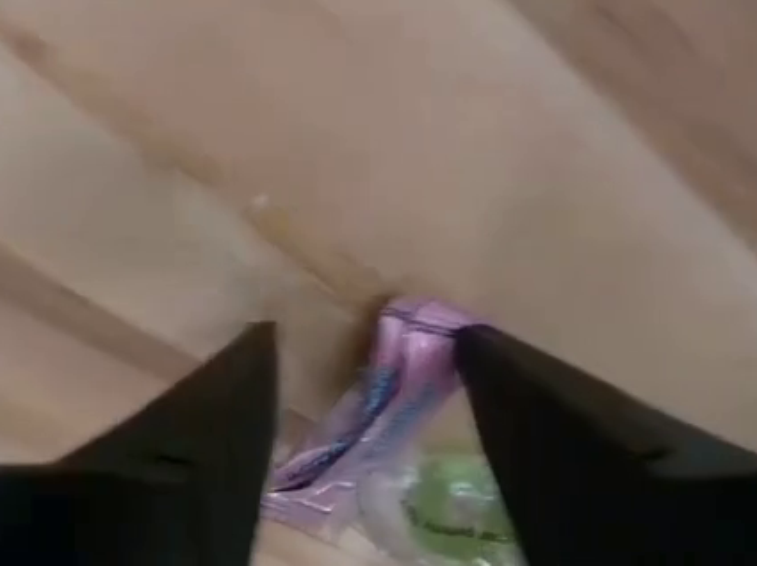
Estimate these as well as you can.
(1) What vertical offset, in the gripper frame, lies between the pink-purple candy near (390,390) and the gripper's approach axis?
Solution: Down by 0.2 in
